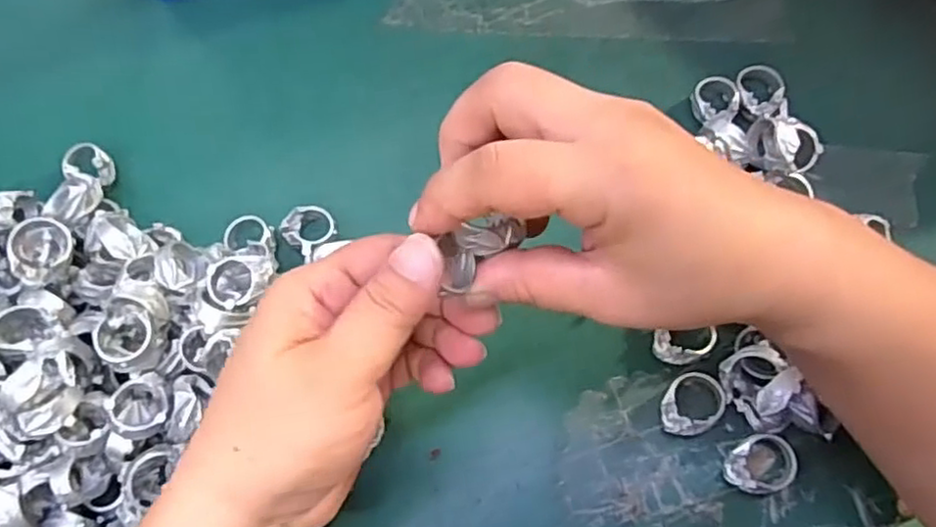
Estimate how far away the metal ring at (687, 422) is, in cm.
30.4
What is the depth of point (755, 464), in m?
0.284
